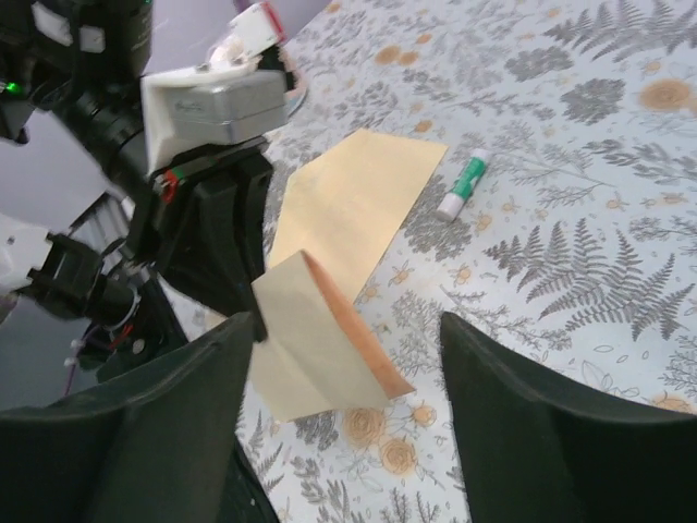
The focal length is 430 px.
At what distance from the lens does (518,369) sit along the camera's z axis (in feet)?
0.314

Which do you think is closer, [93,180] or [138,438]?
[138,438]

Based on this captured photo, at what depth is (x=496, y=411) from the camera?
0.095 metres

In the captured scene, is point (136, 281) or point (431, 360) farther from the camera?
point (136, 281)

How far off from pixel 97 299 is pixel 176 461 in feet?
1.713

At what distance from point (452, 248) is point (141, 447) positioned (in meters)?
0.375

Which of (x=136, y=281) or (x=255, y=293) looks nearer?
(x=255, y=293)

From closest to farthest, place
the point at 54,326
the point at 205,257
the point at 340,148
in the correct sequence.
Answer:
1. the point at 205,257
2. the point at 340,148
3. the point at 54,326

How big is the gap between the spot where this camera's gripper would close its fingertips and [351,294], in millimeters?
296

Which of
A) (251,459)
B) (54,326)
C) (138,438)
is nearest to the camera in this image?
(138,438)

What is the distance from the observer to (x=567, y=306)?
1.134ft

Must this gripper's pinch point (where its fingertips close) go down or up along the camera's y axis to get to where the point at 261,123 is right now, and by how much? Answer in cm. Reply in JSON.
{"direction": "up", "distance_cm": 8.3}

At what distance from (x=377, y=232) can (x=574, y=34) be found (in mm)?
321

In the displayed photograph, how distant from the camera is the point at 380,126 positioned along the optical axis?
54.9cm

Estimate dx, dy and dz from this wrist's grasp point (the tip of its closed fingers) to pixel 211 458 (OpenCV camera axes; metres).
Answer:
(-0.034, 0.031, -0.039)

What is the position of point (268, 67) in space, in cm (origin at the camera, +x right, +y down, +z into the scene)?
(-3.7, -9.1, 19.4)

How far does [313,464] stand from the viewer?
37.6cm

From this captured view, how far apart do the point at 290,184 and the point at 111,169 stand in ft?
1.091

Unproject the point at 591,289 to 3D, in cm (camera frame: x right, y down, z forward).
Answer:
(19.7, 1.9, 34.4)

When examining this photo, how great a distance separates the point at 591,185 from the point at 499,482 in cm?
36.9

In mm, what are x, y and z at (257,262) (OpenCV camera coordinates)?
(-58, -3, 274)

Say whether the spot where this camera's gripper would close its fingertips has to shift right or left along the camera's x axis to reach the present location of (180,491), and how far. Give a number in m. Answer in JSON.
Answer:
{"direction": "left", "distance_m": 0.034}

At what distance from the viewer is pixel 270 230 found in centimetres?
54.9

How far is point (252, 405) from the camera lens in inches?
17.05

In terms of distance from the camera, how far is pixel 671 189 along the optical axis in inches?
13.94

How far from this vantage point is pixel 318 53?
2.316 ft

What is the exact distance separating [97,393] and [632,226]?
0.399 metres
